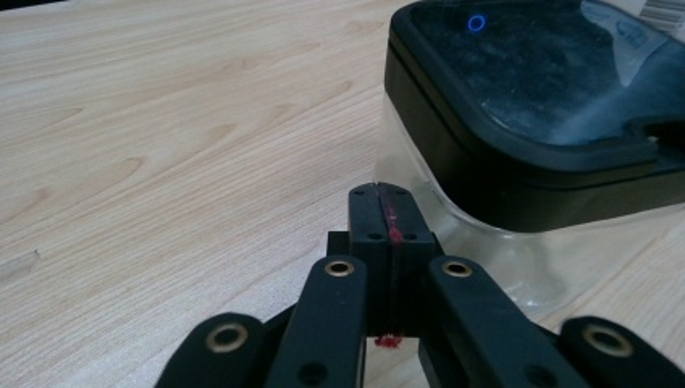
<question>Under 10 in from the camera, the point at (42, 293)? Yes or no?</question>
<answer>yes</answer>
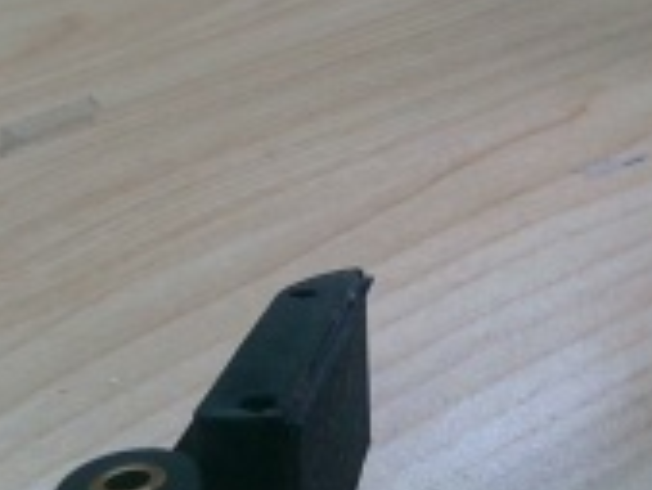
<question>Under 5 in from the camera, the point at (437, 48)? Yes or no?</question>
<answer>no</answer>
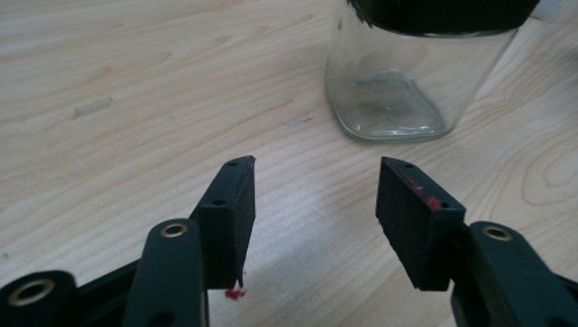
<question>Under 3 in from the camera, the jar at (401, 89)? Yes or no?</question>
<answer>no</answer>
